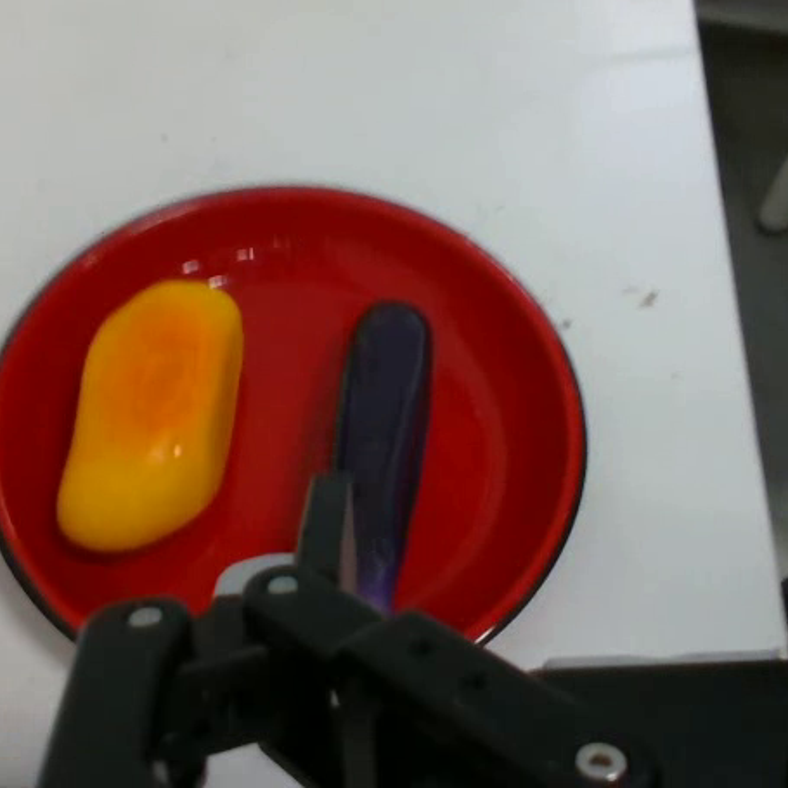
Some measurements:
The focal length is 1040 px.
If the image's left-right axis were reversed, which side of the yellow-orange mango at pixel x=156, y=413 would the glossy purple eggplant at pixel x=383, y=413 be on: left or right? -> Left.
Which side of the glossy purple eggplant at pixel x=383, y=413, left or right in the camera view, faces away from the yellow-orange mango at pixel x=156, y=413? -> Right.
